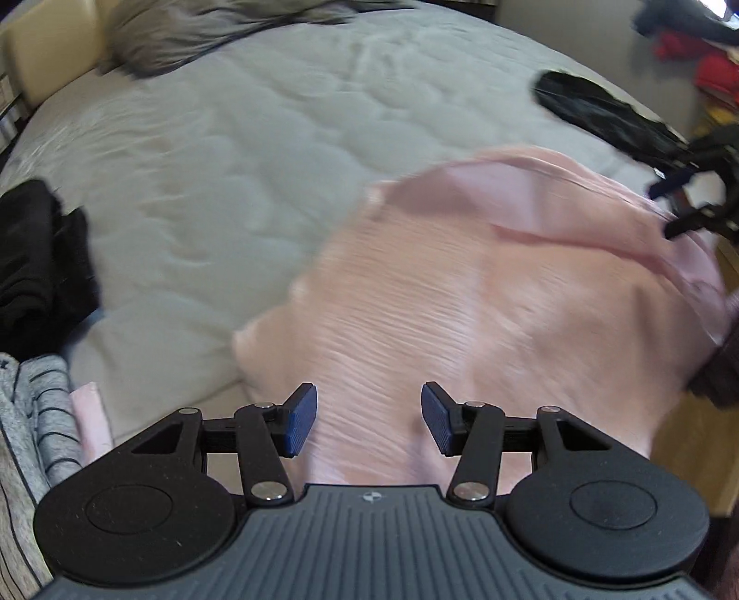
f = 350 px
Work out which of the point at [264, 476] and the point at [258, 244] is closer to the camera.
The point at [264, 476]
what depth is the point at [586, 82] at
Roughly 51.7 centimetres
How far do you reckon the point at [222, 267] is from the point at [264, 476]?
Roughly 27.6 centimetres
depth from camera for the point at [380, 99]
Roughly 47.4 centimetres
Any idea how far the point at [269, 173] is from the point at [302, 181]?
Roughly 4.6 centimetres
74 centimetres: is the point at [269, 173] farther than that from the camera?
No
